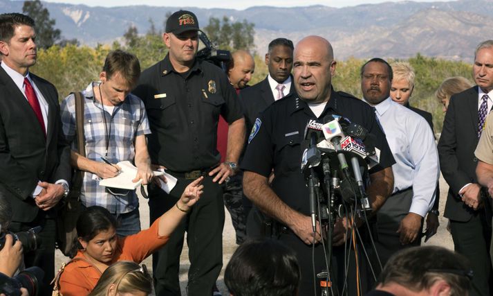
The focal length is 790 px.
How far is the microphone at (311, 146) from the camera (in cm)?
434.4
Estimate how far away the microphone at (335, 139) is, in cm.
428.1
